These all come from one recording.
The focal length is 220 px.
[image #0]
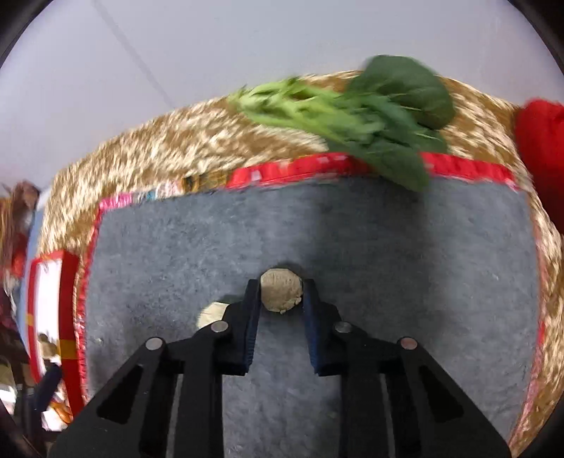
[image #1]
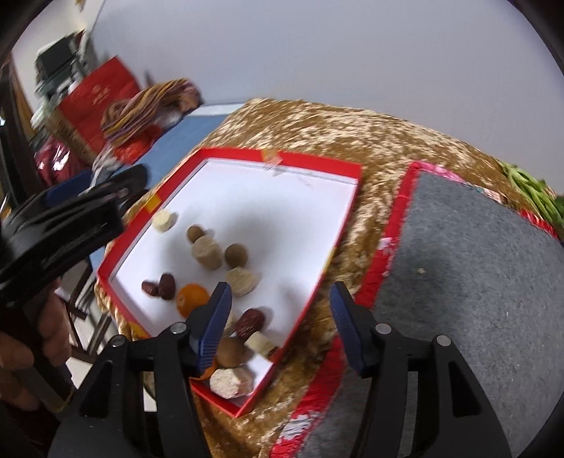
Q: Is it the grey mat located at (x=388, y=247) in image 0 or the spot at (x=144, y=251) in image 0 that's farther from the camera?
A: the spot at (x=144, y=251) in image 0
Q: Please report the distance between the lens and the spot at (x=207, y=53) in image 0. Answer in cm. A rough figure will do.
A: 16 cm
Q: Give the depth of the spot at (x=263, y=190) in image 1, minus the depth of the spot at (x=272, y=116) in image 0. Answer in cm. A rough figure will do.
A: 10 cm
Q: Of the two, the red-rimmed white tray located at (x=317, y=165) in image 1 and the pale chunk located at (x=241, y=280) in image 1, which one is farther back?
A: the red-rimmed white tray
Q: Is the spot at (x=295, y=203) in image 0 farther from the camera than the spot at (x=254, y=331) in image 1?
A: no
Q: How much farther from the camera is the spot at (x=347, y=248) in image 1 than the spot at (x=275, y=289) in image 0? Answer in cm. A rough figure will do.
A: 8 cm
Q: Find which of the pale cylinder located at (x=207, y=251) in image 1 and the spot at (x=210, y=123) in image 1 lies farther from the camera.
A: the spot at (x=210, y=123) in image 1
